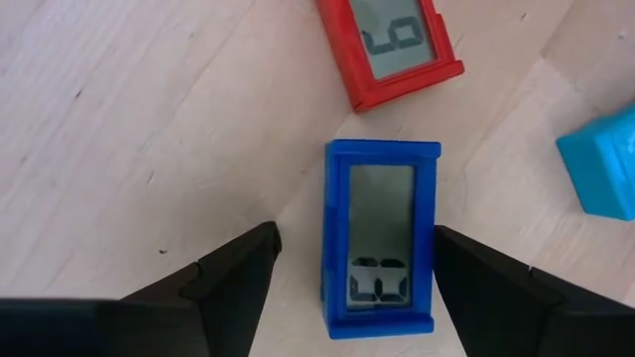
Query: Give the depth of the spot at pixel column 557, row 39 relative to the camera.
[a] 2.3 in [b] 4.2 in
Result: b
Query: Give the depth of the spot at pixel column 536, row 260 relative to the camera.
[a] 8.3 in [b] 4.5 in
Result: b
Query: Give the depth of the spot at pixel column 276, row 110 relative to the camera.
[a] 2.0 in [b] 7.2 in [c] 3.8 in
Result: c
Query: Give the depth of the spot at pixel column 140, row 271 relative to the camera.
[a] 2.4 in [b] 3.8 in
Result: b
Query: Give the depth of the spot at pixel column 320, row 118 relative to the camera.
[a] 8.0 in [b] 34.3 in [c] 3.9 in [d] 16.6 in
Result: c
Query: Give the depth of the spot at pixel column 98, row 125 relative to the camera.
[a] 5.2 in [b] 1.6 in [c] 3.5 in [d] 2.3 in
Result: c
